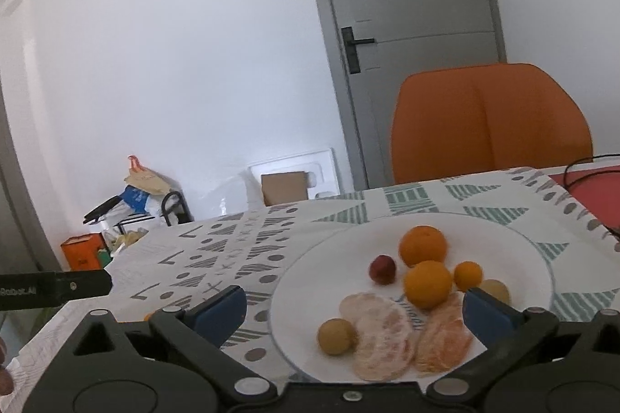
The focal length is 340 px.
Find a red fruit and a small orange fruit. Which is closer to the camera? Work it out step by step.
Red fruit: at (382, 269), depth ~ 28.7 cm
Small orange fruit: at (468, 276), depth ~ 25.0 cm
Compare the depths: 25.0 < 28.7
Answer: small orange fruit
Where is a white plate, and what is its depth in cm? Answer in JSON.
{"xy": [516, 253], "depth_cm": 24.6}
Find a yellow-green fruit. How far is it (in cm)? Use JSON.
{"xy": [336, 337], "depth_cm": 22.1}
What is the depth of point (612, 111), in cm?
79.5
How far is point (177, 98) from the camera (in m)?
1.642
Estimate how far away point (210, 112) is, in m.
1.670
